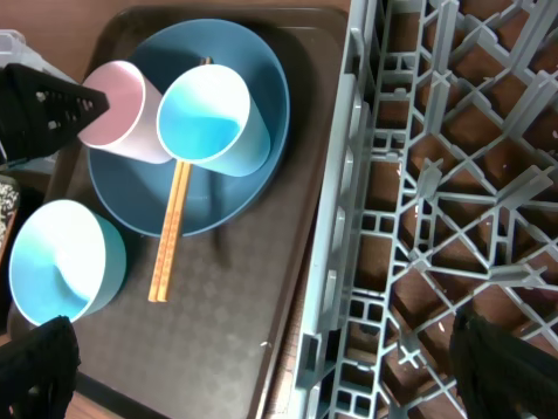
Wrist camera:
To get the grey rack @ (509, 268) over to the light blue cup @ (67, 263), would it have to go right or left in the image? left
From the camera's view, is the brown serving tray @ (184, 352) to the left of my hand? yes
In the image, is the brown serving tray @ (184, 352) down or up with respect to the grey rack @ (509, 268)? down
The light blue cup is the goal; which way does the grey rack @ (509, 268) move relative to the camera: farther or closer? farther
For moving the brown serving tray @ (184, 352) to the light blue cup, state the direction in the image: up or down. up
Suppose the gripper extends 8.5 cm forward. Do the fingertips end up beyond the point level with the brown serving tray @ (184, 352)? no
